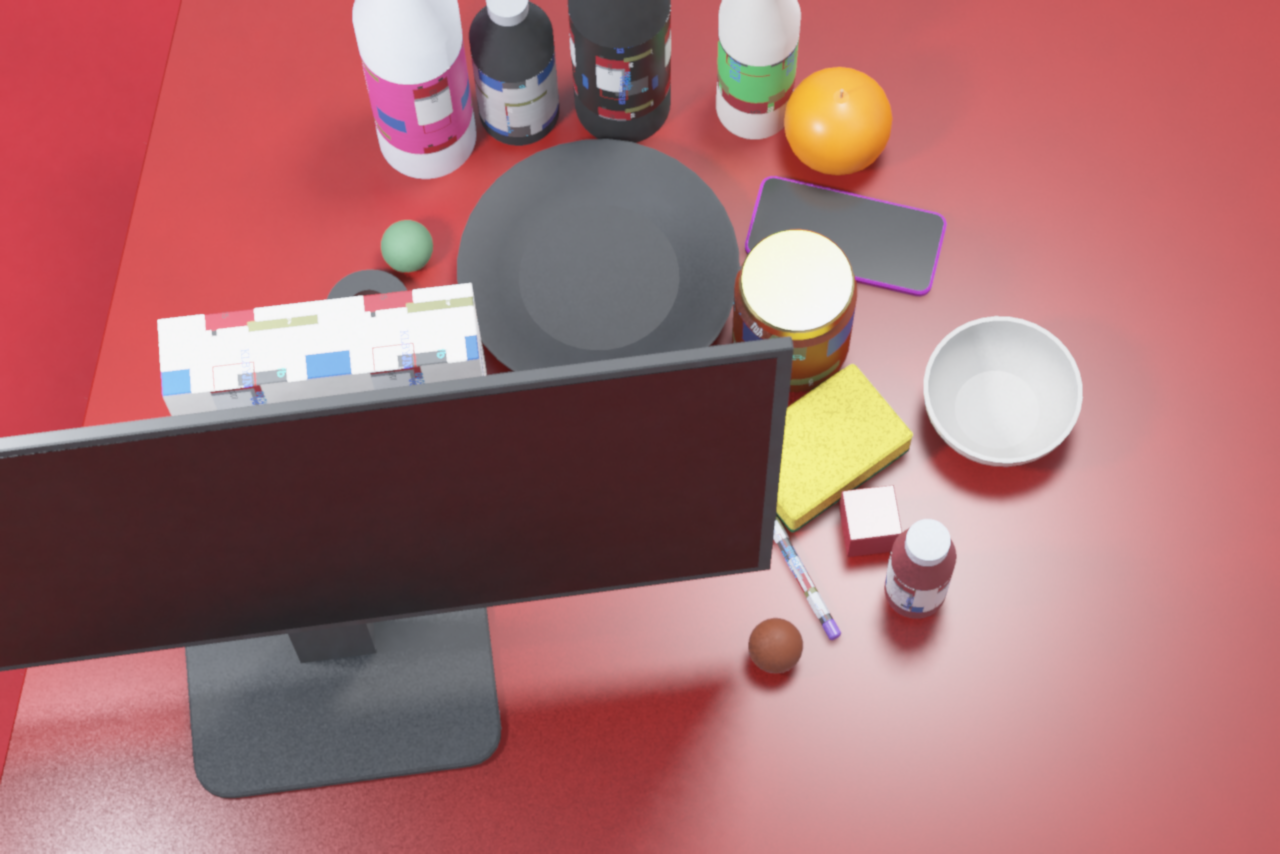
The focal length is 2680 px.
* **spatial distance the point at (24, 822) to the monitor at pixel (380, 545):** 0.40 m
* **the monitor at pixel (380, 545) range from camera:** 1.70 m
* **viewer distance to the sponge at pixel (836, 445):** 1.97 m
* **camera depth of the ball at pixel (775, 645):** 1.90 m
